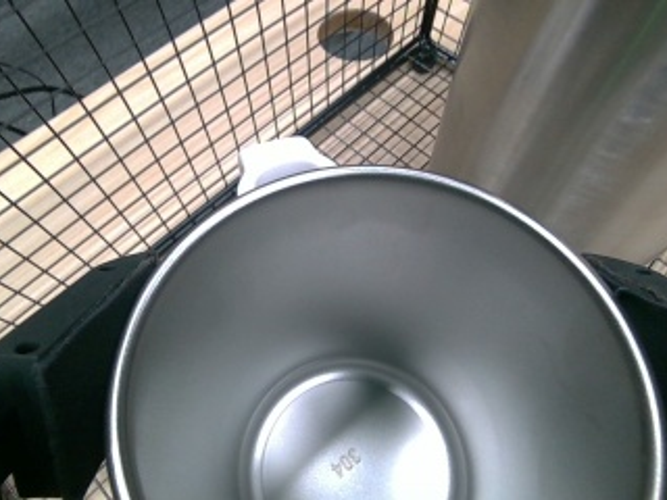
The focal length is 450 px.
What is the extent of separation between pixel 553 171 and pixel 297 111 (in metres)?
0.183

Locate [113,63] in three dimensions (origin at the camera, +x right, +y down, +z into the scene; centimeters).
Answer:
(-56.7, -48.1, 114.5)

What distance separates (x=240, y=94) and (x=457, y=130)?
0.179 m

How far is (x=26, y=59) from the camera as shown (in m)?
1.130

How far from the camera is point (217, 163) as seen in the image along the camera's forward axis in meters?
0.229

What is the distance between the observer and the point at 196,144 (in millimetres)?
258

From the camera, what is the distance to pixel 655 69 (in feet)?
0.270

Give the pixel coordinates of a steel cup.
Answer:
[386,344]

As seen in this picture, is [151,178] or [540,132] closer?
[540,132]

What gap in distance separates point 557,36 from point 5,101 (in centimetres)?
133.3

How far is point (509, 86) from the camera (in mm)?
106

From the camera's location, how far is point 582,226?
0.120 metres

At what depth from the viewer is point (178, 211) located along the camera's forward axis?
0.766ft

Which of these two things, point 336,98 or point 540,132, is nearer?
point 540,132

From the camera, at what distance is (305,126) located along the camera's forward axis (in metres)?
0.255

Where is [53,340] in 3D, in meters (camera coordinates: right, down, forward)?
(-0.038, 0.012, 0.061)

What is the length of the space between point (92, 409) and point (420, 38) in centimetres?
28.9

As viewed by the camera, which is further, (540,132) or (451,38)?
(451,38)
